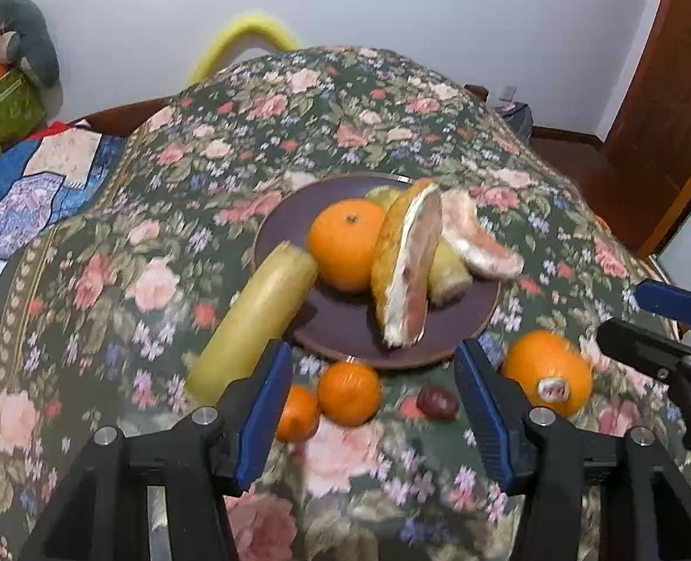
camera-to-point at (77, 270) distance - 26.1 cm.
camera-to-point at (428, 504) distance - 16.6 cm.
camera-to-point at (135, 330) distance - 22.1 cm.
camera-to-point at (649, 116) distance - 133.0 cm.
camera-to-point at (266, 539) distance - 14.8 cm.
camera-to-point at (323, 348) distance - 22.0 cm.
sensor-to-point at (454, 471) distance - 18.0 cm.
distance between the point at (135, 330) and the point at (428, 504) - 21.7 cm.
